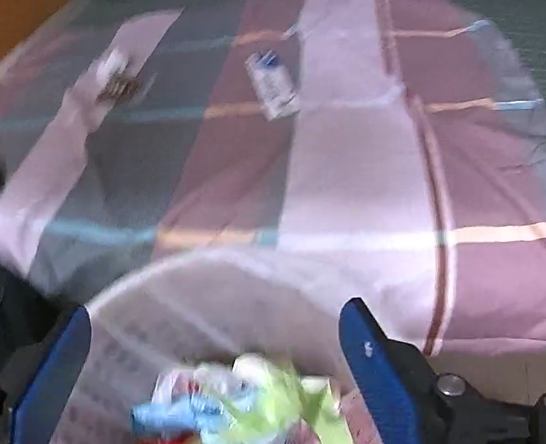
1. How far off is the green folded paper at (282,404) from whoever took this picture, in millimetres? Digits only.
277
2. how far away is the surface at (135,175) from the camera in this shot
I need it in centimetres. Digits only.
44.4
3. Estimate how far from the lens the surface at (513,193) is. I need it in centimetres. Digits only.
34.9
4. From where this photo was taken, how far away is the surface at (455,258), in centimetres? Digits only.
33.0
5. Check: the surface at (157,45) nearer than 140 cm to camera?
Yes
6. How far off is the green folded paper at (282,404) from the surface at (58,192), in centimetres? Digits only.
36.4
